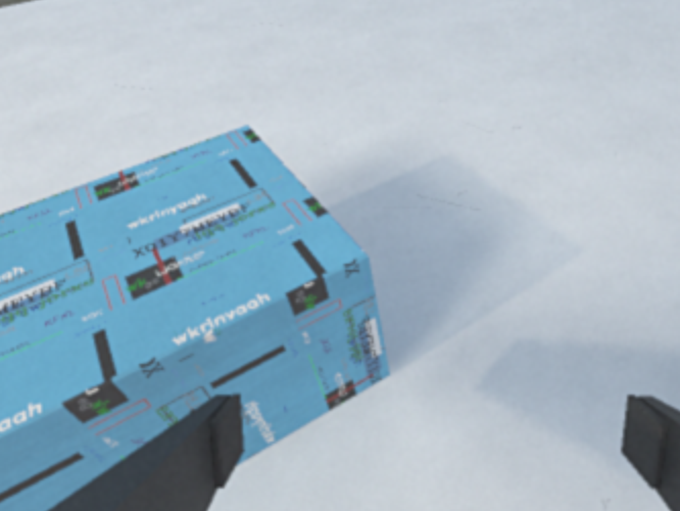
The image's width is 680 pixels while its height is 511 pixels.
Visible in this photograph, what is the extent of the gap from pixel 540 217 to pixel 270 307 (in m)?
0.161

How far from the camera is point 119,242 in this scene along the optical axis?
16.9cm

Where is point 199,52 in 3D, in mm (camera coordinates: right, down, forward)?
(-123, -181, 476)

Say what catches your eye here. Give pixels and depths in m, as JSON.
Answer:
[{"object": "box", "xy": [127, 328], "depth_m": 0.140}]

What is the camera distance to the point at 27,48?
0.547 metres

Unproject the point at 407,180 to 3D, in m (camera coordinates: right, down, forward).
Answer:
(0.039, -0.042, 0.281)

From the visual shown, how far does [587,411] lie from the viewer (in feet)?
0.533

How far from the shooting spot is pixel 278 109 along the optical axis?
14.57 inches

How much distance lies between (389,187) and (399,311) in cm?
9.3

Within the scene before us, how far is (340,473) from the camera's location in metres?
0.164

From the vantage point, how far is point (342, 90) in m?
0.377

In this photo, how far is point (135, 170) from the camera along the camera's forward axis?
20.2cm

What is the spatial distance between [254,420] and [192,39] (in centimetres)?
43.8

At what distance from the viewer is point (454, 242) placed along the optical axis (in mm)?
238
